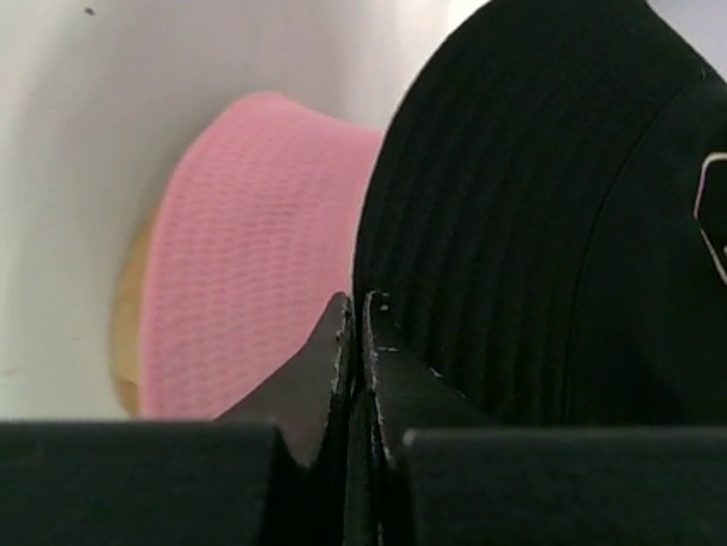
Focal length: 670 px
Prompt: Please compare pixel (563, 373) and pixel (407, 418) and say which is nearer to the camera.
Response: Pixel (407, 418)

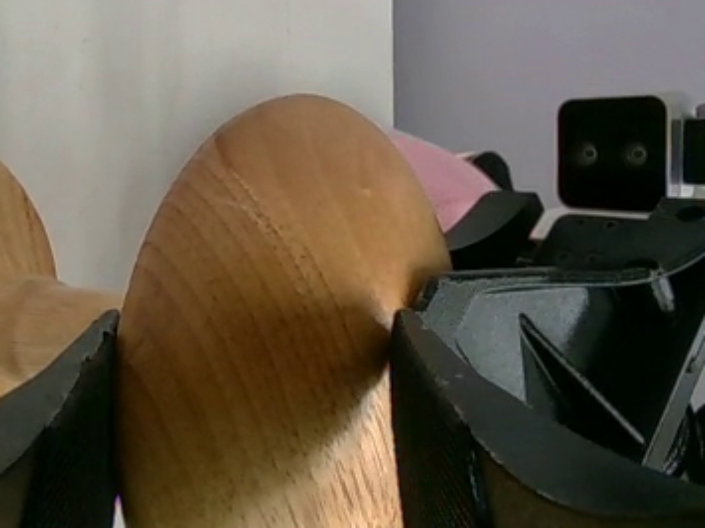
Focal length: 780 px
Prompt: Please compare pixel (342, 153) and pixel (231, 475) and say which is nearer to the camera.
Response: Pixel (231, 475)

